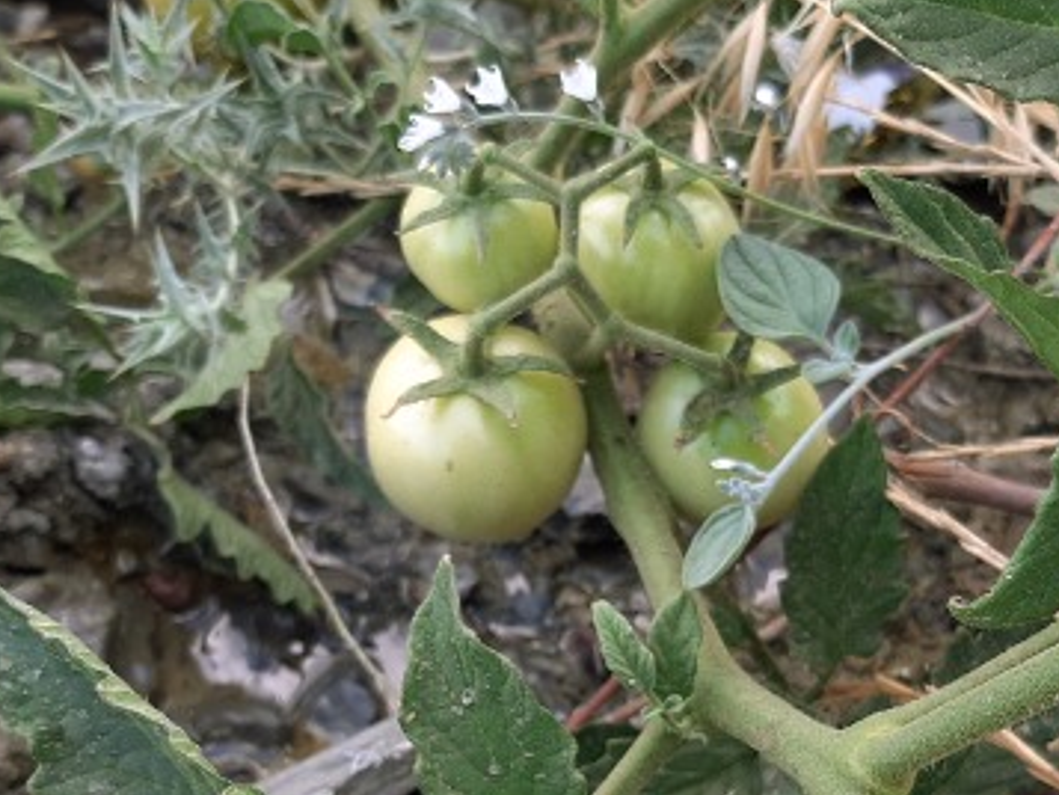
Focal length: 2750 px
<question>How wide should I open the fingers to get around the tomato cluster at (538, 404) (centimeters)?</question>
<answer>~8.8 centimeters</answer>
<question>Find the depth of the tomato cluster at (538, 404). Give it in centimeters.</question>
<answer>~59.2 centimeters</answer>
